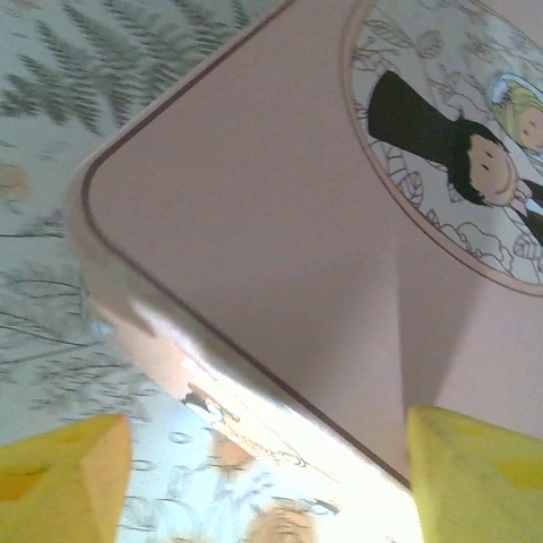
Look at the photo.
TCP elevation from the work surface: 7.6 cm
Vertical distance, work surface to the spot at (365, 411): 8.8 cm
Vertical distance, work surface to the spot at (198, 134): 9.0 cm
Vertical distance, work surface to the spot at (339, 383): 8.9 cm
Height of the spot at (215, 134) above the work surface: 9.0 cm
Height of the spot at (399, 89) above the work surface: 9.0 cm
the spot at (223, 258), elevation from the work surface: 8.9 cm
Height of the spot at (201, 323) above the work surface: 8.8 cm
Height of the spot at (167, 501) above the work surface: 0.0 cm
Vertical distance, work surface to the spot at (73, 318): 0.0 cm
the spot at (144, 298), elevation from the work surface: 8.7 cm
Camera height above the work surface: 16.9 cm
